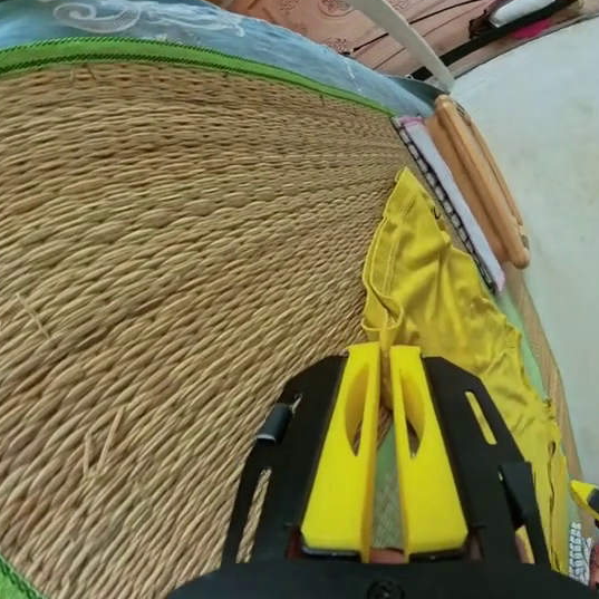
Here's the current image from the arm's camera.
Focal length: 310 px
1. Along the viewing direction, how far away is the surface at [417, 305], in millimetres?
approx. 478 millimetres
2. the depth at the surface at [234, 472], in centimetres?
approx. 21 centimetres
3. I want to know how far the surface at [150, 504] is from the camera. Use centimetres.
approx. 17 centimetres
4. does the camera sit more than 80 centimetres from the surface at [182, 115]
no
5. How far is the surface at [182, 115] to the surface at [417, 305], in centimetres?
approx. 42 centimetres
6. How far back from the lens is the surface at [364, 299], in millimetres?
approx. 393 millimetres
